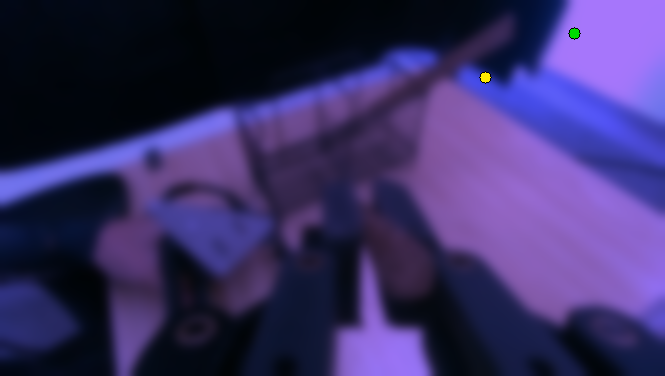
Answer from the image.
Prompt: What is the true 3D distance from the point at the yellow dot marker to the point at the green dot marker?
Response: 0.42 metres

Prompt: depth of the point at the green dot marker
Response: 1.59 metres

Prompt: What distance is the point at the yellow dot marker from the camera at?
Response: 1.87 metres

